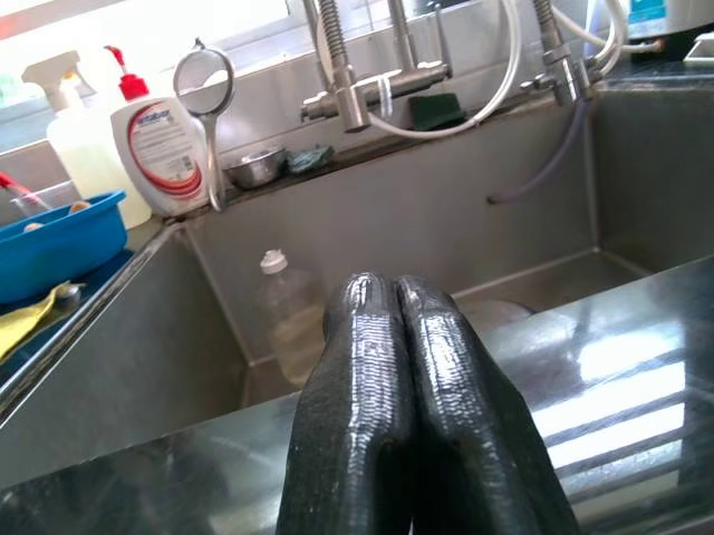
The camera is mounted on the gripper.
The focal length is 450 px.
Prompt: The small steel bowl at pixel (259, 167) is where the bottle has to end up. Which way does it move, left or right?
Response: right

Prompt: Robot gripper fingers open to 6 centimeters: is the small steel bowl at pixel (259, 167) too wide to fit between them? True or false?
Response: False

